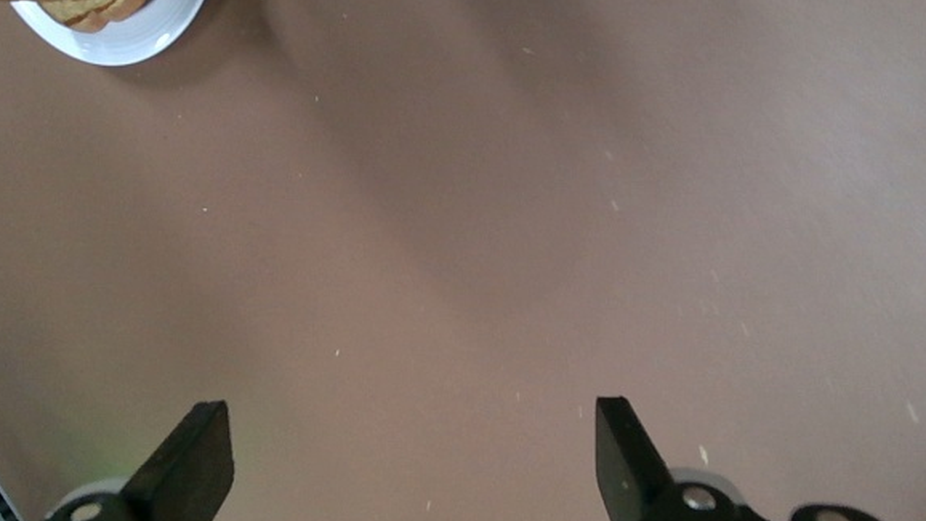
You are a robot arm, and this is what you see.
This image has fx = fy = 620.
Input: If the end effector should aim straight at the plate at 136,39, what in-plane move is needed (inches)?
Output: Left 7.8 inches, then up 4.9 inches.
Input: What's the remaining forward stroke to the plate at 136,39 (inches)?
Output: 10.3 inches.
